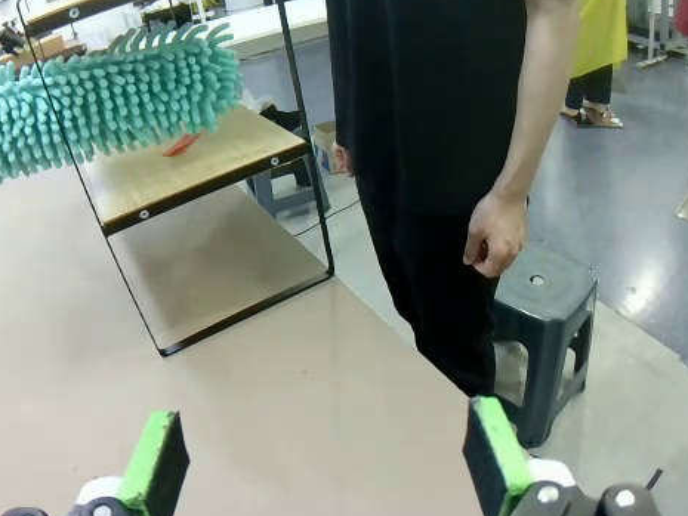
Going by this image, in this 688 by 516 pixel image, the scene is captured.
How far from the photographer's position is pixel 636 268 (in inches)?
67.33

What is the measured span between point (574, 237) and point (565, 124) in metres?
1.13

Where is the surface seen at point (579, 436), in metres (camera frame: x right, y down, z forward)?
(0.607, 0.451, 1.222)

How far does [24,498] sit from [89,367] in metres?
0.17

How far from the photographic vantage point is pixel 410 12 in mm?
571

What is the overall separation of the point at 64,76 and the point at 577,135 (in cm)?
272.8

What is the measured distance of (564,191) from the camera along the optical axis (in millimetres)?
2195

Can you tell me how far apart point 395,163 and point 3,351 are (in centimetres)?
57.6

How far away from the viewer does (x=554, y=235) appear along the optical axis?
1956 mm

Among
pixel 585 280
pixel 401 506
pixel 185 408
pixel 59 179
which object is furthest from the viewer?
pixel 585 280

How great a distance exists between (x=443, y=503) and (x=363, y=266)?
1770 millimetres

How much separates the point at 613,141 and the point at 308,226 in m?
1.66

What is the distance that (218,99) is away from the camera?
47.2cm

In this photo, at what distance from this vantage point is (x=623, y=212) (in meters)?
2.00

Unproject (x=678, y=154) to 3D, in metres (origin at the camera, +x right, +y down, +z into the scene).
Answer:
(1.720, -0.529, 2.329)

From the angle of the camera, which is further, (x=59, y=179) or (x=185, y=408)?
(x=59, y=179)

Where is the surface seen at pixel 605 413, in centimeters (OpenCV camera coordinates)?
(70.2, 40.6, 126.2)

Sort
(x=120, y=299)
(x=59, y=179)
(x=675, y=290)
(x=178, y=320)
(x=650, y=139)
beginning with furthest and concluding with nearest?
(x=650, y=139) > (x=675, y=290) > (x=59, y=179) > (x=120, y=299) > (x=178, y=320)

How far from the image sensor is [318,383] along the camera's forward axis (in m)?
0.47

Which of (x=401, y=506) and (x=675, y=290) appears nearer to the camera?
(x=401, y=506)

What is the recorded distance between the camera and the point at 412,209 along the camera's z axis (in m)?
0.73

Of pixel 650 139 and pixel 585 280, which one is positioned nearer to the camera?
pixel 585 280

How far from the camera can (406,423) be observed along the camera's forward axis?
41.8 centimetres
